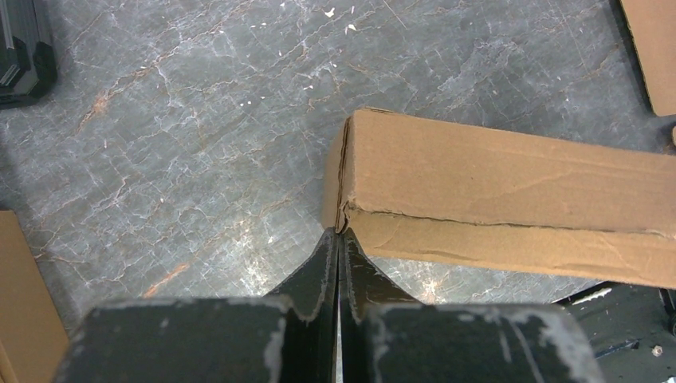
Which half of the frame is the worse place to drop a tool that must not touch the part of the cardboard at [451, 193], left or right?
right

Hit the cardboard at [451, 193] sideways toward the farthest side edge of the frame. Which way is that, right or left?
left

